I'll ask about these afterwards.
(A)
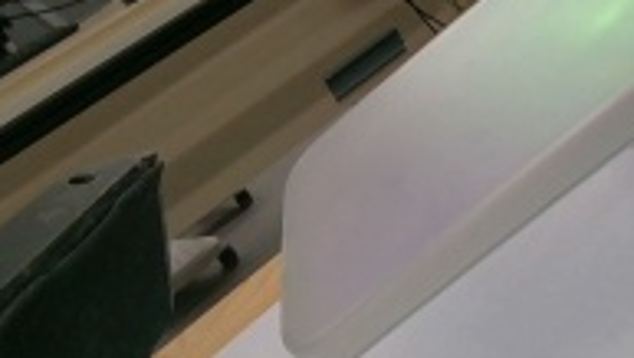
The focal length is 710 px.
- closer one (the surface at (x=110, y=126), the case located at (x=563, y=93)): the case located at (x=563, y=93)
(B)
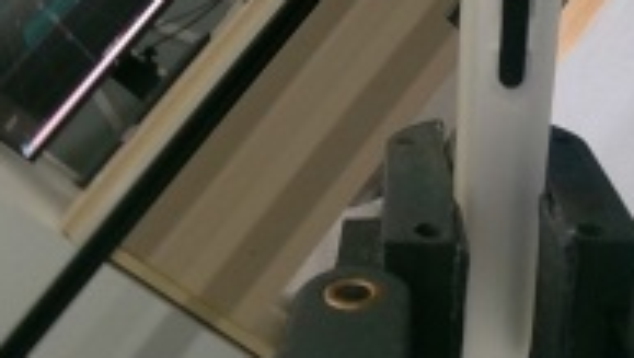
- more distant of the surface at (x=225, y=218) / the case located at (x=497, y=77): the surface at (x=225, y=218)
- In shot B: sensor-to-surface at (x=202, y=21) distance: 2011 millimetres
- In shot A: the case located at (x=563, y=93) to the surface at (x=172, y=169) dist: 1386 millimetres
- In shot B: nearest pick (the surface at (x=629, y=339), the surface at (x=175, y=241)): the surface at (x=629, y=339)
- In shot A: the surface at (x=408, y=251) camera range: 124 millimetres
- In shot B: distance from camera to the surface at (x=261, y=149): 1456 millimetres
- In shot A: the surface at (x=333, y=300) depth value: 134 millimetres
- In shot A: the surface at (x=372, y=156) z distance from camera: 164 millimetres
